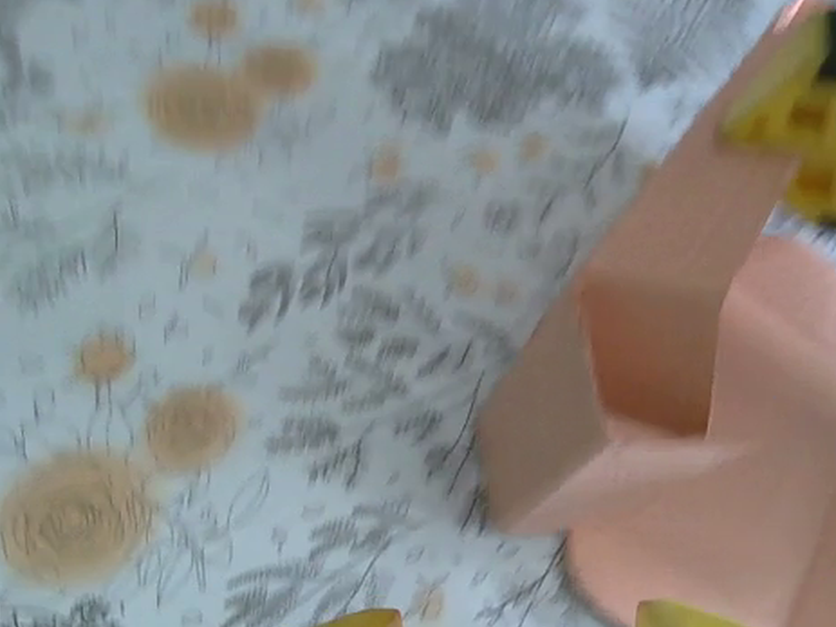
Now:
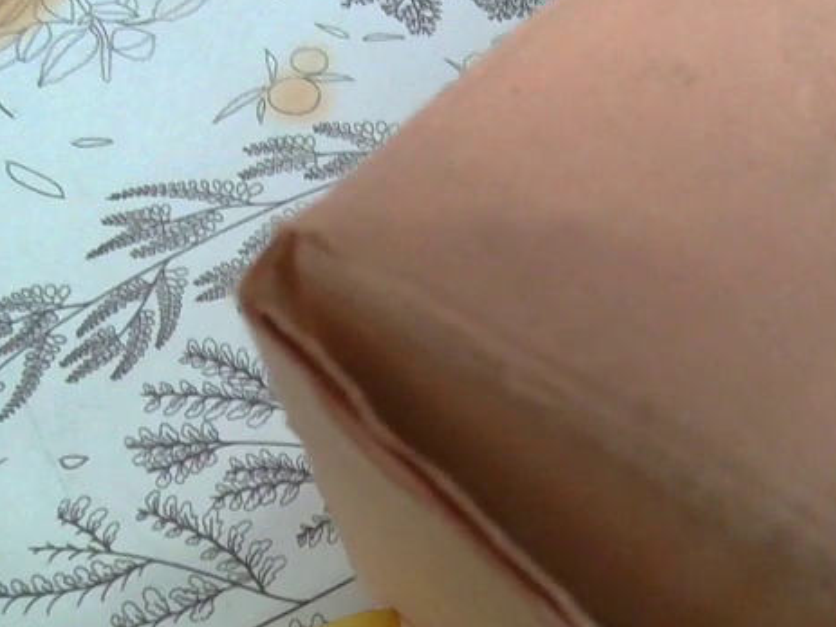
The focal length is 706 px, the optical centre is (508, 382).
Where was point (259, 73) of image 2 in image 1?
[364, 157]
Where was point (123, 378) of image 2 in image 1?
[326, 304]
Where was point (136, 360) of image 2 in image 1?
[330, 294]
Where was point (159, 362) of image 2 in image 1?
[341, 297]
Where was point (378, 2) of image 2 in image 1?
[418, 119]
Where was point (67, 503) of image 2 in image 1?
[312, 357]
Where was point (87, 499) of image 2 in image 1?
[320, 356]
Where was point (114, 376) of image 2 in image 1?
[322, 303]
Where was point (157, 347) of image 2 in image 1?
[339, 290]
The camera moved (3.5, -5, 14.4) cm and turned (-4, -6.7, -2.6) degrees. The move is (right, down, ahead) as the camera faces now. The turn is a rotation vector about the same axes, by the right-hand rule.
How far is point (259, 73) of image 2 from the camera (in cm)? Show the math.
Match in image 1: (364, 157)
Lens distortion: small
Corrected for the turn = (364, 157) rotated by (4, 6.7, 2.6) degrees = (457, 101)
Disparity in x = 457 − 259 = 198 px
Pixels from centre = 457 − 508 = -51 px
Depth = (focal length × move right − pixels from centre × move ahead) ÷ disparity = (706 × 3.5 − (-51) × 14.4) ÷ 198 = (2471 − (-734.4)) ÷ 198 = 3205.4 ÷ 198 = 16.2 cm
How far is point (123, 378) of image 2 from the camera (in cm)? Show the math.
Match in image 1: (326, 304)
Lens distortion: small
Corrected for the turn = (326, 304) rotated by (4, 6.7, 2.6) degrees = (415, 250)
Disparity in x = 415 − 123 = 292 px
Pixels from centre = 415 − 508 = -93 px
Depth = (focal length × move right − pixels from centre × move ahead) ÷ disparity = (706 × 3.5 − (-93) × 14.4) ÷ 292 = (2471 − (-1339.2)) ÷ 292 = 3810.2 ÷ 292 = 13.0 cm
